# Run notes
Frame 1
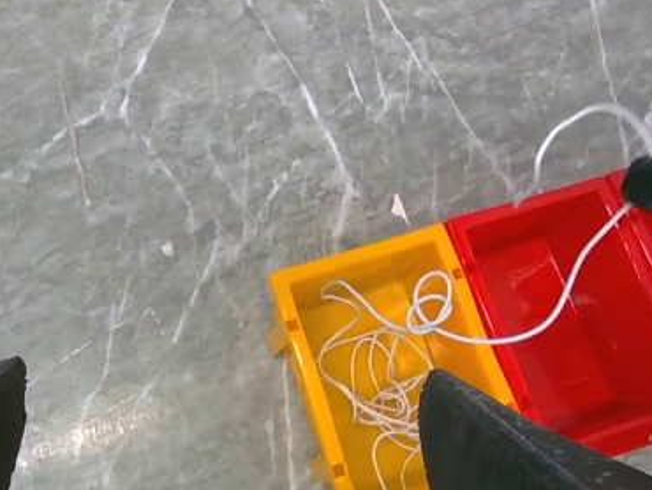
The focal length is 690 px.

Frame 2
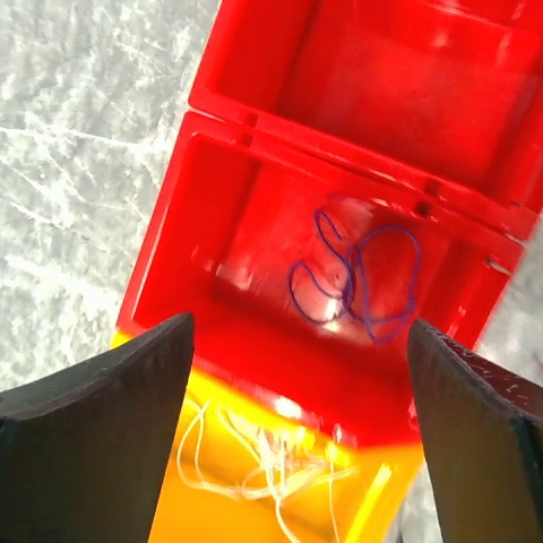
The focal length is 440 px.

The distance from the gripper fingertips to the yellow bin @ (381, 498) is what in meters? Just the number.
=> 0.151
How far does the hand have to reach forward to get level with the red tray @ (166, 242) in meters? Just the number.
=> 0.077
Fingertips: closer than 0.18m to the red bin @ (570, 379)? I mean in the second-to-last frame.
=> nope
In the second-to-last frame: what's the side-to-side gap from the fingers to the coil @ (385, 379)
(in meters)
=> right 0.100
